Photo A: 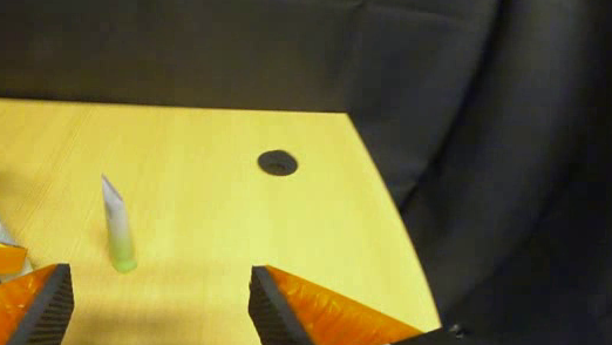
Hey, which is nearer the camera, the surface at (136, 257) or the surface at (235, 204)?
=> the surface at (136, 257)
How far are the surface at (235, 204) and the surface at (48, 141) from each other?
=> 29.0 centimetres
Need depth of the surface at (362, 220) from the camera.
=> 46.2 centimetres
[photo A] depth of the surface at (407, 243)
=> 44.4 centimetres
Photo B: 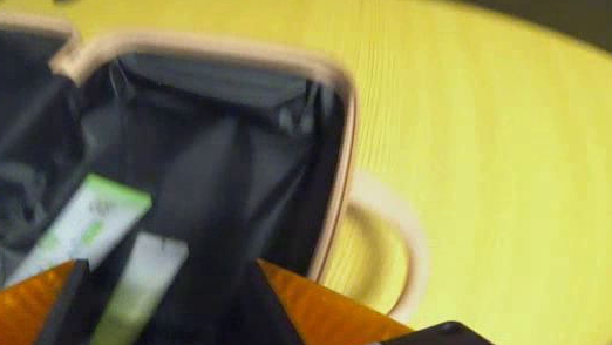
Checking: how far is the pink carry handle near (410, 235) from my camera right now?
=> 23.4 centimetres
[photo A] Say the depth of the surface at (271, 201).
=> 45.6 centimetres
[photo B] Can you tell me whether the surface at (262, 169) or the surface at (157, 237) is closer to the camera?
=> the surface at (157, 237)
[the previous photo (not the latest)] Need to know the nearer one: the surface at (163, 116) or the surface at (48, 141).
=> the surface at (48, 141)
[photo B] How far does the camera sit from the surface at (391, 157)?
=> 33.3 centimetres
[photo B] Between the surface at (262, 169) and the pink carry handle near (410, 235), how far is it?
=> 12.4 centimetres
